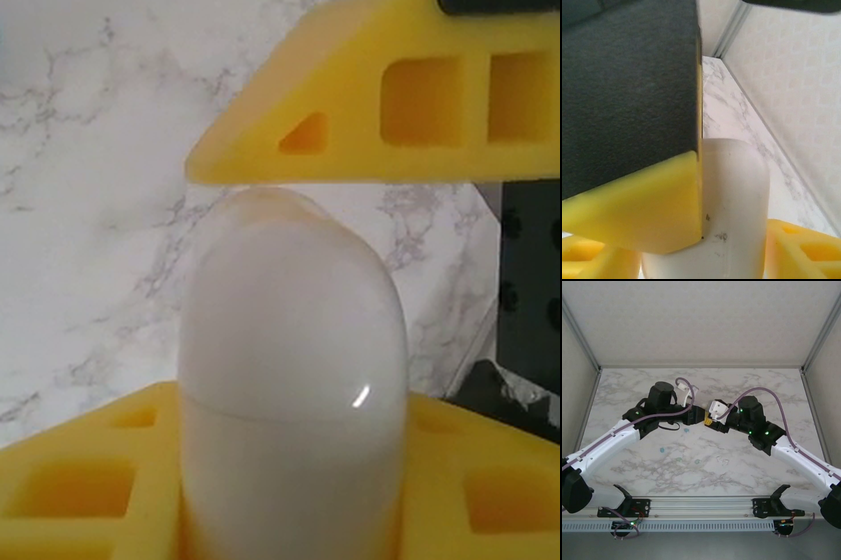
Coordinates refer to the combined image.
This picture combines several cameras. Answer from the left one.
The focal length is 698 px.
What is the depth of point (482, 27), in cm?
8.0
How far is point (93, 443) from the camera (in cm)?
6.7
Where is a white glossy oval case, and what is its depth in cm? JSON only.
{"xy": [289, 393], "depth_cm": 5.4}
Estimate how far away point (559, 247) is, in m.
0.14
